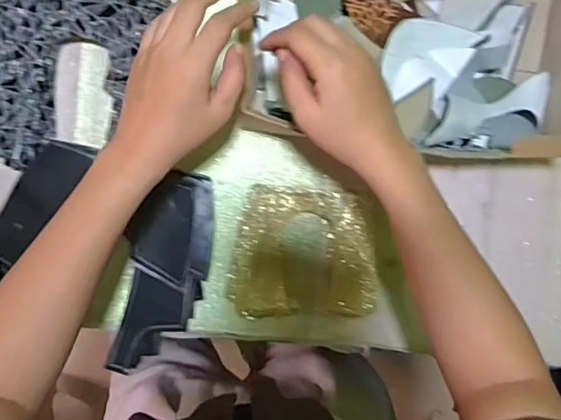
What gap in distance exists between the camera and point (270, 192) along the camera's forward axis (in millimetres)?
544

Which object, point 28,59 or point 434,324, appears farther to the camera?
point 28,59

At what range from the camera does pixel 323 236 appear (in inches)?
21.70

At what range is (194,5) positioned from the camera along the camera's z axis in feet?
1.154

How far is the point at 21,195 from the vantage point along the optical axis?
0.501 meters

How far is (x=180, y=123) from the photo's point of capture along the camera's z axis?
35.7 centimetres

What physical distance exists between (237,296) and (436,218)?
24.5 centimetres

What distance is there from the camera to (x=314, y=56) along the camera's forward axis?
351 mm

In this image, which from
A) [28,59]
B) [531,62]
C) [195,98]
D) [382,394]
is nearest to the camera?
[195,98]

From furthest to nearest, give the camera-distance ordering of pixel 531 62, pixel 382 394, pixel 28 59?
pixel 382 394 > pixel 531 62 > pixel 28 59

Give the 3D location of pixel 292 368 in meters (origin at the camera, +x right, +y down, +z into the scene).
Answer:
(0.015, 0.192, 0.645)

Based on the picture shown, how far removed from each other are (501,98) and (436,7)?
0.121 meters

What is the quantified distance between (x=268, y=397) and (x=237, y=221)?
18.9cm

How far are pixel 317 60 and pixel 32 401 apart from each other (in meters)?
0.295

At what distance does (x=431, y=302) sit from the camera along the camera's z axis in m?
0.379

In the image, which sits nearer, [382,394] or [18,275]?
[18,275]

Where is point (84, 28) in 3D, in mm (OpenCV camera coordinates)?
(-187, -173, 494)

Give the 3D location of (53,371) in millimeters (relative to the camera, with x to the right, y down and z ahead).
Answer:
(-155, 110, 364)

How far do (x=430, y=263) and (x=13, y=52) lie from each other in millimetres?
425

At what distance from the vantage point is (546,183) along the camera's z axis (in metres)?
0.573

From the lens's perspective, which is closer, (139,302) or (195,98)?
(195,98)

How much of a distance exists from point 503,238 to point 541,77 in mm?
176

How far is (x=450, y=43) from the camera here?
525 millimetres
